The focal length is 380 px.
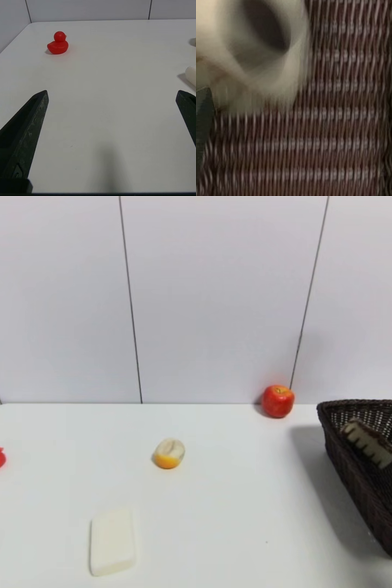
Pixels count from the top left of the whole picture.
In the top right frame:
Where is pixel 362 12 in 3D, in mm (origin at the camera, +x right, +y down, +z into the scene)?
(49, -61, 274)

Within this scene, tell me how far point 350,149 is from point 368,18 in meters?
0.10

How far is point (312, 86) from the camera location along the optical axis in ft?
0.90

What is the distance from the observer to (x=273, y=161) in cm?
27.5

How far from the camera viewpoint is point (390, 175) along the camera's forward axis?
27.3 cm

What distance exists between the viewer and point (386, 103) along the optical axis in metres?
0.28

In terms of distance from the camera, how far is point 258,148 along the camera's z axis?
0.27 m

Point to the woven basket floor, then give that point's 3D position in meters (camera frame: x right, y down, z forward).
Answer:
[307,170], at (0.010, 0.053, 0.277)

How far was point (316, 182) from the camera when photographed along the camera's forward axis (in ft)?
0.91

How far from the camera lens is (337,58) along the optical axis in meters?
0.28

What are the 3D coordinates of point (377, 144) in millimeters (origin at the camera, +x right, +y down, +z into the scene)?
(62, 35, 279)

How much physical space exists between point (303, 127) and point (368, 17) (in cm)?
9.1

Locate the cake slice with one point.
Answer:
(202,34)

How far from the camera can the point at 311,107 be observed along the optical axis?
0.902ft
